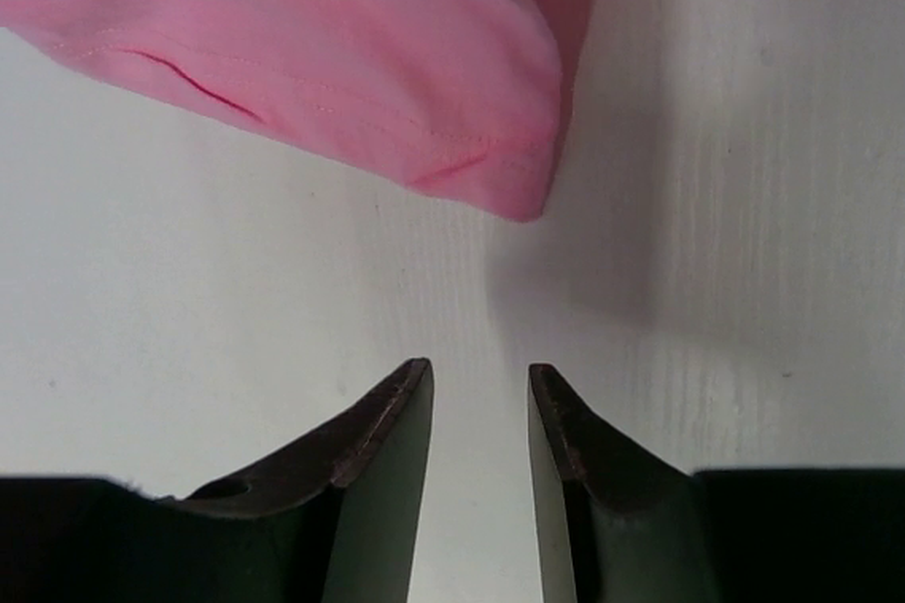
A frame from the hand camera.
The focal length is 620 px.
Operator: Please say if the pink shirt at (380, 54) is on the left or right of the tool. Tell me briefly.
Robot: The answer is left.
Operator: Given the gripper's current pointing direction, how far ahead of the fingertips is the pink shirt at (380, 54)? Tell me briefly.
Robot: Something like 62 mm.
